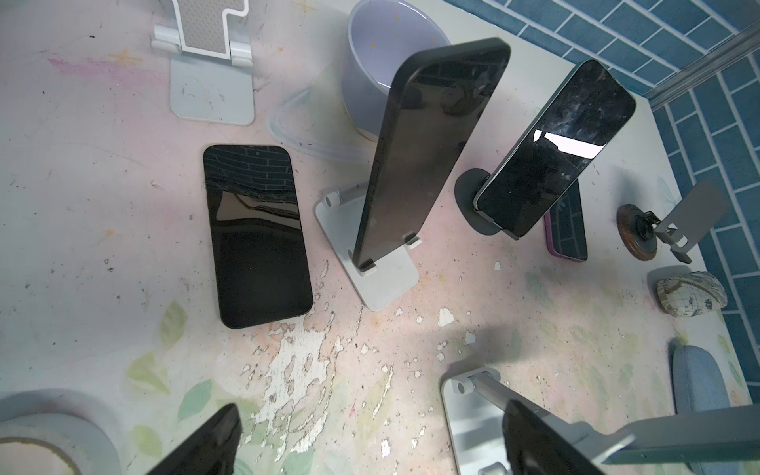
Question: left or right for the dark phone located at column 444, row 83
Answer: right

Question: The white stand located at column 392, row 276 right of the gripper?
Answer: yes

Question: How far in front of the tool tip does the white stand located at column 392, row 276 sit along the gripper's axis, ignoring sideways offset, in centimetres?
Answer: approximately 16.6 cm

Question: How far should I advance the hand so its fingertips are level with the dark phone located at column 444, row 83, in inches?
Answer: approximately 2.8 in

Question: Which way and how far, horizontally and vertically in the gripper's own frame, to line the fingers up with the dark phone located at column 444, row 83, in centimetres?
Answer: 3.3 cm to the right and 9.9 cm up

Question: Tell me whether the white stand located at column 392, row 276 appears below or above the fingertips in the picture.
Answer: above

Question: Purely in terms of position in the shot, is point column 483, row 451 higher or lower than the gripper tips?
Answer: lower

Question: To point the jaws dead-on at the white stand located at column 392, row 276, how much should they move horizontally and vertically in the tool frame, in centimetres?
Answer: 2.4 cm to the right and 4.4 cm down

